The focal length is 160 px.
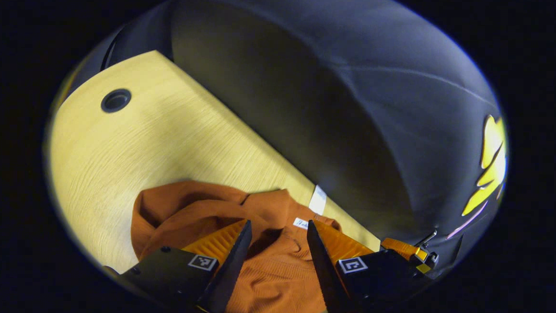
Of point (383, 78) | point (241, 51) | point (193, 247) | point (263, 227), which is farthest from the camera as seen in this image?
point (263, 227)

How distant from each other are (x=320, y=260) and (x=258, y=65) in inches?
9.22

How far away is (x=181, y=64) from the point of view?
0.21 m

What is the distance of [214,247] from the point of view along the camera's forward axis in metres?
0.08

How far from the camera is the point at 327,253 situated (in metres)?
0.08

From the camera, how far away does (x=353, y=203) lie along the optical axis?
330 millimetres

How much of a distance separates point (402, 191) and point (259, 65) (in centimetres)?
33.5

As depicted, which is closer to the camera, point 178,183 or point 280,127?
point 178,183

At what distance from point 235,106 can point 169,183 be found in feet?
0.60

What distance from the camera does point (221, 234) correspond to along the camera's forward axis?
0.341 ft

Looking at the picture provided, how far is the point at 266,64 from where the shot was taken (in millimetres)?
155

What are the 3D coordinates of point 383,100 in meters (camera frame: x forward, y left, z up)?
(0.126, -0.113, 0.071)

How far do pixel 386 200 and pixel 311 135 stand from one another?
0.754 ft

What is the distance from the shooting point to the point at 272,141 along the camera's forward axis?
0.29m

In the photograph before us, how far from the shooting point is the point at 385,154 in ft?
0.58

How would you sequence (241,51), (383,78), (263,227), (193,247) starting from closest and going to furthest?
(193,247)
(383,78)
(241,51)
(263,227)

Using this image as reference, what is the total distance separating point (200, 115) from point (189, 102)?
0.140 ft

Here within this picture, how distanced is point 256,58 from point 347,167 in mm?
232

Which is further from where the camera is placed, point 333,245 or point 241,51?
point 241,51

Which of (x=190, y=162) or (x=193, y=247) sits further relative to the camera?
(x=190, y=162)

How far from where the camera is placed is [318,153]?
25.0 centimetres

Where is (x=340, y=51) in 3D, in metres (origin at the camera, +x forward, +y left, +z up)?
(0.107, -0.060, 0.119)

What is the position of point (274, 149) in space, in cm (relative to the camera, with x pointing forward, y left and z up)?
(32.3, 0.7, 1.6)
